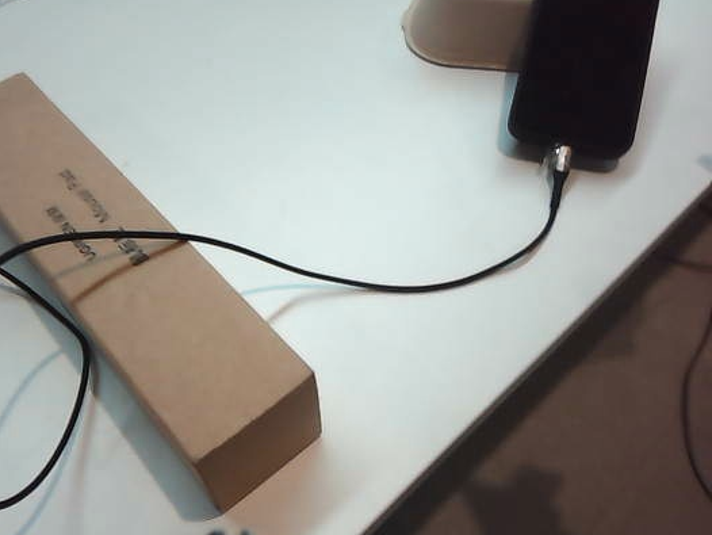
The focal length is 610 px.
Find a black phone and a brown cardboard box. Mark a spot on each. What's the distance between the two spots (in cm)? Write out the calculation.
Black phone: at (581, 83), depth ≈ 41.5 cm
Brown cardboard box: at (217, 378), depth ≈ 27.2 cm
Gap in the image plane ≈ 29.2 cm
Depth gap = 41.5 - 27.2 = 14.3 cm
Straight-line distance = √(gap in the image plane² + depth gap²) = √(29.2² + 14.3²) = 32.5 cm
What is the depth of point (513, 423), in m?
1.086
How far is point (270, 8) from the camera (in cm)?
55.0
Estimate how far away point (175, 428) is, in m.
0.260
